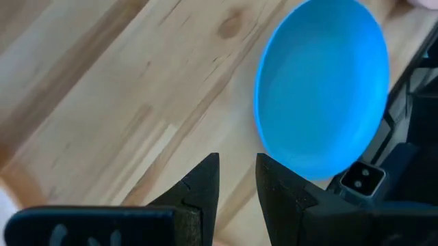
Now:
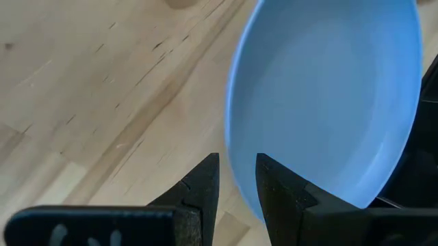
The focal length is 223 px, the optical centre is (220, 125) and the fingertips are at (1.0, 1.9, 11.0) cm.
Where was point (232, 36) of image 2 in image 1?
[256, 52]
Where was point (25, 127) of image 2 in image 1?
[152, 104]
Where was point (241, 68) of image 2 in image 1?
[262, 72]
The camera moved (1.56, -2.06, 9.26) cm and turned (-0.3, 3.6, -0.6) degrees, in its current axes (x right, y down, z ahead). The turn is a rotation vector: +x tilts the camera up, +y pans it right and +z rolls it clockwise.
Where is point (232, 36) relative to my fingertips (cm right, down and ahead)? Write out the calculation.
Match in image 1: (256, 52)
Lens distortion: small
With the camera's turn undone = (256, 52) rotated by (0.3, -3.6, 0.6) degrees = (243, 52)
Disparity in y = 52 - 36 = 16 px
Pixels from centre = 52 - 125 = -73 px
Depth = (focal length * move down - pixels from centre * move ahead) / disparity = (223 * (-2.06) - (-73) * 9.26) / 16 = (-459.38 - (-675.98)) / 16 = 216.6 / 16 = 13.5 cm
Right of the camera = (x - centre x) * depth / focal length = (232 - 220) * 13.5 / 223 = 0.7 cm
Down from the camera = (y - centre y) * depth / focal length = (36 - 125) * 13.5 / 223 = -5.4 cm
Offset = (right, down, depth) - fingertips = (0.7, -5.4, 13.5) - (1.0, 1.9, 11.0) = (-0.3, -7.3, 2.5) cm
Between the fingers? no
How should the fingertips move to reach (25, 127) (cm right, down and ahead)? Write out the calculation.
Match in image 1: (152, 104)
Lens distortion: small
With the camera's turn undone = (152, 104) rotated by (0.3, -3.6, 0.6) degrees = (137, 102)
Disparity in x = 137 - 25 = 112 px
Pixels from centre = 137 - 220 = -83 px
Depth = (focal length * move right - pixels from centre * move ahead) / disparity = (223 * 1.56 - (-83) * 9.26) / 112 = (347.88 - (-768.58)) / 112 = 1116.46 / 112 = 10.0 cm
Right of the camera ≈ -8.9 cm
Down from the camera ≈ 0.1 cm
Offset = (right, down, depth) - fingertips = (-8.9, 0.1, 10.0) - (1.0, 1.9, 11.0) = (-9.9, -1.8, -1.0) cm
Between the fingers? no
